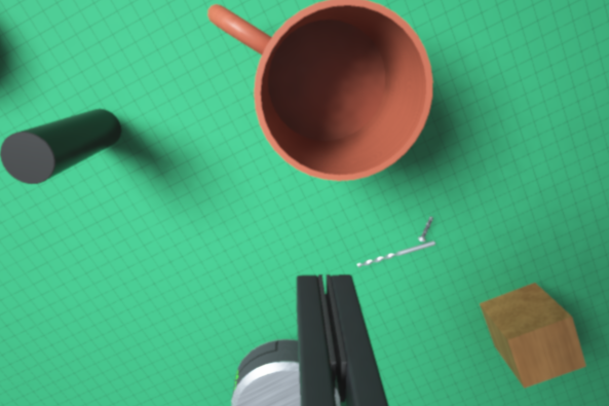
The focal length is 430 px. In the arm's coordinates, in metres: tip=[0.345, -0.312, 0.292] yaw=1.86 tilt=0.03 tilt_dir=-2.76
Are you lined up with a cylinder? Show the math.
Cylinder: pixel (58, 145)
Spot straight below the gripper: (300, 144)
Gap right in the image ≈ -0.125 m
Gap up in the image ≈ 0.017 m
Image right, in the arm's axes = (cos(yaw), sin(yaw)) = (cos(1.86), sin(1.86)) = (-0.285, 0.958)
Image up, in the arm's axes = (-sin(yaw), cos(yaw)) = (-0.958, -0.285)
Move = gap right × image right + gap up × image up = -0.125 × (-0.285, 0.958) + 0.017 × (-0.958, -0.285) = (0.019, -0.125) m
Target = tip + move = (0.345, -0.312) + (0.019, -0.125) = (0.364, -0.437) m
Distance to move = √(0.019² + (-0.125)²) = 0.126 m
Lined up (within 0.02 m)? 0.126 ≥ 0.02, so no
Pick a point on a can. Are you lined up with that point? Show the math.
Can: pixel (270, 391)
Spot straight below the gripper: (300, 144)
Gap right in the image ≈ -0.023 m
Gap up in the image ≈ -0.182 m
Image right, in the arm's axes = (cos(yaw), sin(yaw)) = (cos(1.86), sin(1.86)) = (-0.285, 0.958)
Image up, in the arm's axes = (-sin(yaw), cos(yaw)) = (-0.958, -0.285)
Move = gap right × image right + gap up × image up = -0.023 × (-0.285, 0.958) + (-0.182) × (-0.958, -0.285) = (0.181, 0.030) m
Target = tip + move = (0.345, -0.312) + (0.181, 0.030) = (0.526, -0.282) m
Distance to move = √(0.181² + 0.030²) = 0.183 m
Lined up (within 0.02 m)? 0.183 ≥ 0.02, so no
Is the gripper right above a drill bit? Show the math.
Drill bit: pixel (398, 253)
Spot straight below the gripper: (300, 144)
Gap right in the image ≈ 0.075 m
Gap up in the image ≈ -0.084 m
Image right, in the arm's axes = (cos(yaw), sin(yaw)) = (cos(1.86), sin(1.86)) = (-0.285, 0.958)
Image up, in the arm's axes = (-sin(yaw), cos(yaw)) = (-0.958, -0.285)
Move = gap right × image right + gap up × image up = 0.075 × (-0.285, 0.958) + (-0.084) × (-0.958, -0.285) = (0.059, 0.096) m
Target = tip + move = (0.345, -0.312) + (0.059, 0.096) = (0.404, -0.216) m
Distance to move = √(0.059² + 0.096²) = 0.113 m
Lined up (within 0.02 m)? 0.113 ≥ 0.02, so no
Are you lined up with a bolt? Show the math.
Bolt: pixel (425, 229)
Spot straight below the gripper: (300, 144)
Gap right in the image ≈ 0.094 m
Gap up in the image ≈ -0.064 m
Image right, in the arm's axes = (cos(yaw), sin(yaw)) = (cos(1.86), sin(1.86)) = (-0.285, 0.958)
Image up, in the arm's axes = (-sin(yaw), cos(yaw)) = (-0.958, -0.285)
Move = gap right × image right + gap up × image up = 0.094 × (-0.285, 0.958) + (-0.064) × (-0.958, -0.285) = (0.035, 0.108) m
Target = tip + move = (0.345, -0.312) + (0.035, 0.108) = (0.380, -0.204) m
Distance to move = √(0.035² + 0.108²) = 0.114 m
Lined up (within 0.02 m)? 0.114 ≥ 0.02, so no
